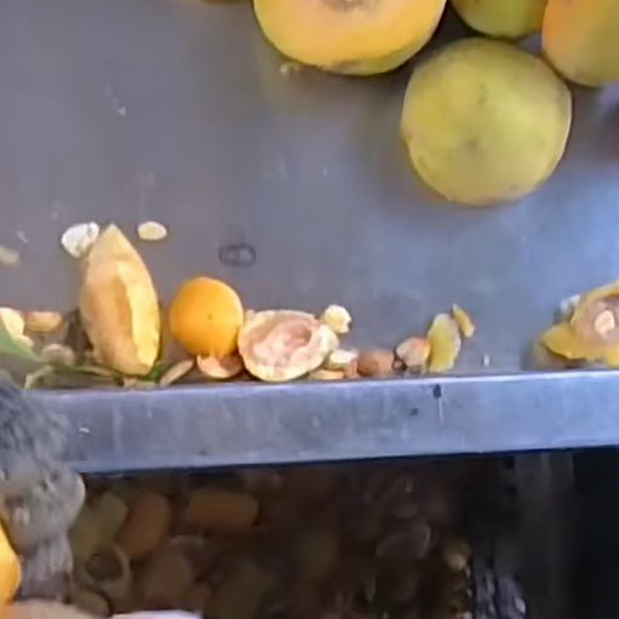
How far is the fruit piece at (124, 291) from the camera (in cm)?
30.6
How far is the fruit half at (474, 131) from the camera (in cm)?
31.9
